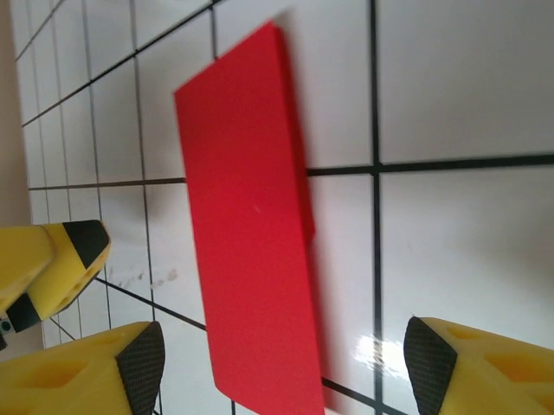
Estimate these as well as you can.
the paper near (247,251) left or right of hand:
left
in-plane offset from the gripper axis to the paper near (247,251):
1.9cm to the left, then 3.1cm down
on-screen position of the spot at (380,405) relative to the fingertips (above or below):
below
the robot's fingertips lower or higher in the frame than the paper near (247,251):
lower
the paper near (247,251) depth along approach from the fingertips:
9.1cm
